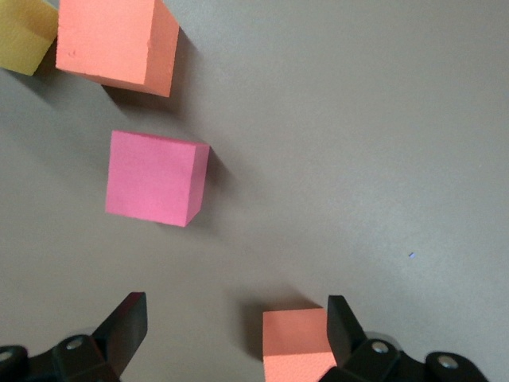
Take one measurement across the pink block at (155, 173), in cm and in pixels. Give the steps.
Actual size ≈ 6.1 cm
Edge pixels: (148, 221), (161, 136)
Apparent size = √((161 − 148)² + (221 − 136)²) = 86 px
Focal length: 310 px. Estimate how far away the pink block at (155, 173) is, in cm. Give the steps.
Depth = focal length × actual size / apparent size = 310 × 6.1 / 86 = 22.0 cm
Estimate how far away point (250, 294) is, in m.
0.29
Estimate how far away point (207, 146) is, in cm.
26.1
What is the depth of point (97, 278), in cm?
29.5
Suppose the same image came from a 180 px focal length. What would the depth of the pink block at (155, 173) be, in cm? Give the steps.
Depth = focal length × actual size / apparent size = 180 × 6.1 / 86 = 12.8 cm
